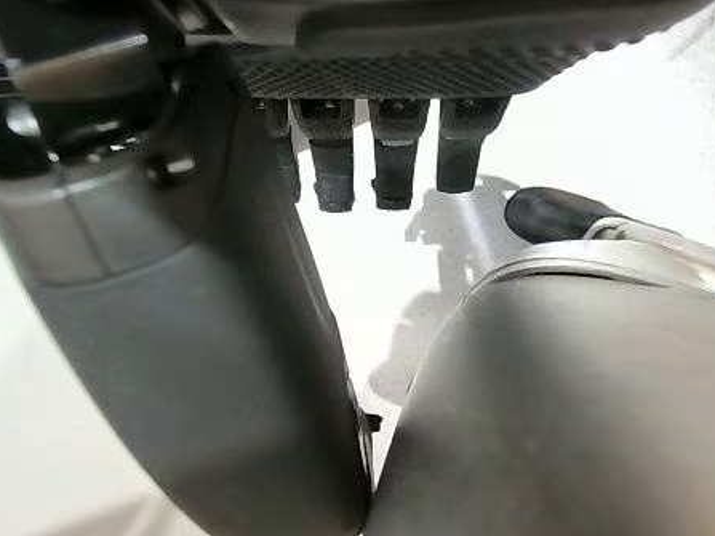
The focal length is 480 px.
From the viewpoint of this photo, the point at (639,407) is 3.4 inches away.
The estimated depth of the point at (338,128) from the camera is 5.7 inches.
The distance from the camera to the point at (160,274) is 2.1 inches.
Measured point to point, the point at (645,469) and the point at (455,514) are 1.2 inches apart.
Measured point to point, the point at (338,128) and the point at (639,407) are 4.1 inches apart.
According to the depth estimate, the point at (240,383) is 2.5 inches from the camera.
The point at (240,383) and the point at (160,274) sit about 0.7 inches from each other.
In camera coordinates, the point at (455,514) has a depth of 3.0 inches.
